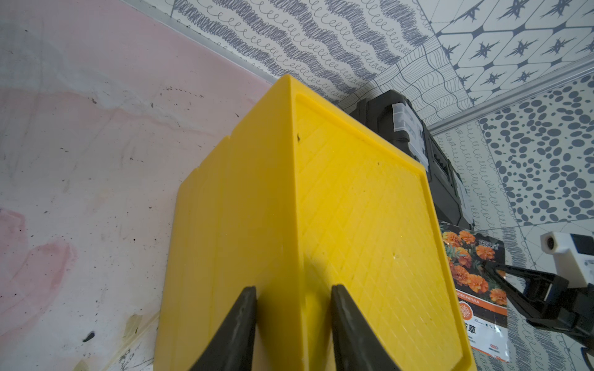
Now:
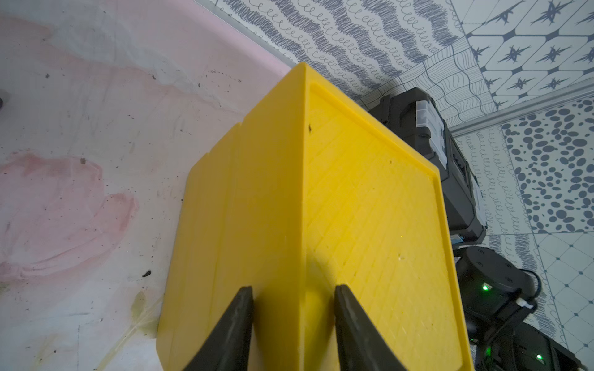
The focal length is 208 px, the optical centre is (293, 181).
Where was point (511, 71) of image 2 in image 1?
[483, 67]
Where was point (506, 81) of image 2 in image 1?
[479, 77]
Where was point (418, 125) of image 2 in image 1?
[395, 129]
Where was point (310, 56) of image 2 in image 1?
[280, 65]
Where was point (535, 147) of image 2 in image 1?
[512, 139]
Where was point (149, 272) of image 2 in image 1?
[93, 334]
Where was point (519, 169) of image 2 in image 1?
[499, 162]
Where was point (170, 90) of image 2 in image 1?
[115, 114]
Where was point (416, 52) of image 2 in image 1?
[388, 53]
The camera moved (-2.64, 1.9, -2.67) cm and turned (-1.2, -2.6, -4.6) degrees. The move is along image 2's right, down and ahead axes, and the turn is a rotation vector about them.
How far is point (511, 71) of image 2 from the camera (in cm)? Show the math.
In image 1: (483, 67)
Lens distortion: small, but non-square pixels can throw off triangulation
Depth ≈ 47.9 cm
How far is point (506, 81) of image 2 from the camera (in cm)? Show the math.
In image 1: (479, 77)
Lens distortion: small, but non-square pixels can throw off triangulation
Depth ≈ 50.8 cm
